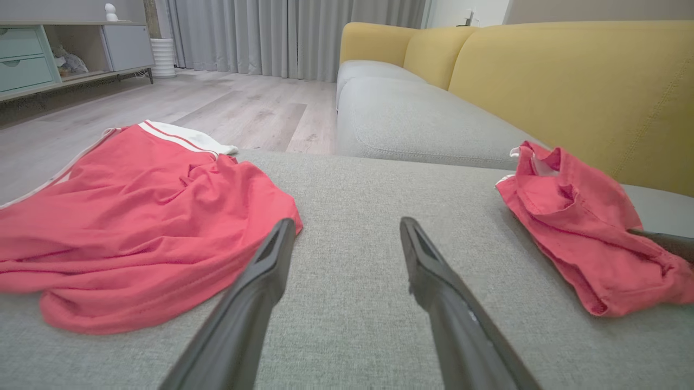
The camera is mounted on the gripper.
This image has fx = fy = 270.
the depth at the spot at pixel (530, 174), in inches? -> 10.5 inches.
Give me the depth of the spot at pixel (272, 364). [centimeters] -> 15.1 centimeters.
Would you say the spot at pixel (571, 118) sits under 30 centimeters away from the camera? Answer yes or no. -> No.
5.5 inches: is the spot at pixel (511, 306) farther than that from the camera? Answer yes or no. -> Yes.
